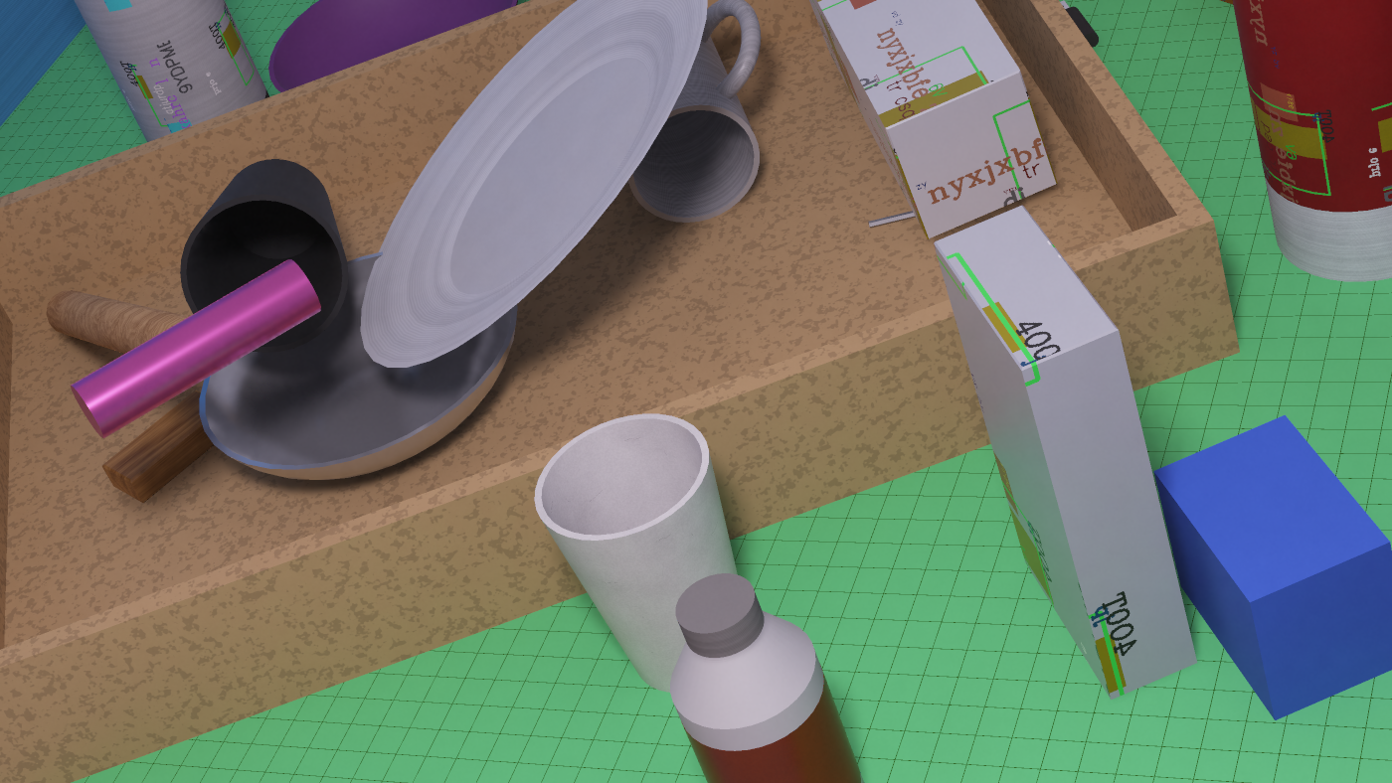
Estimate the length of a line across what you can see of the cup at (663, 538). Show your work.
Actual size ≈ 6.5 cm
Endpoints: (585, 588), (720, 503)
Size in the image = sqrt((720 - 585)^2 + (588 - 503)^2) = 160 px
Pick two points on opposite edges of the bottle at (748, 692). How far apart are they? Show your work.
Actual size ≈ 5.5 cm
Endpoints: (680, 718), (820, 666)
Size in the image = sqrt((820 - 680)^2 + (718 - 666)^2) = 149 px
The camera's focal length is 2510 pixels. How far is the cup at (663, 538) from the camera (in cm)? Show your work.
Depth = focal length * actual size / size in the image = 2510 * 6.5 / 160 = 102.0 cm
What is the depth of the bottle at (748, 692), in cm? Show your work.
Depth = focal length * actual size / size in the image = 2510 * 5.5 / 149 = 92.7 cm
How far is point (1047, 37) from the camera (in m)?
1.233
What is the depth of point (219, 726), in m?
1.120
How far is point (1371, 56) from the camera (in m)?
1.050
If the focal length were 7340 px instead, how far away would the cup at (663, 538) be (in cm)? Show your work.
Depth = focal length * actual size / size in the image = 7340 * 6.5 / 160 = 298.2 cm
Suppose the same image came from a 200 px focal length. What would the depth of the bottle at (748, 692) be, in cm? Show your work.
Depth = focal length * actual size / size in the image = 200 * 5.5 / 149 = 7.4 cm
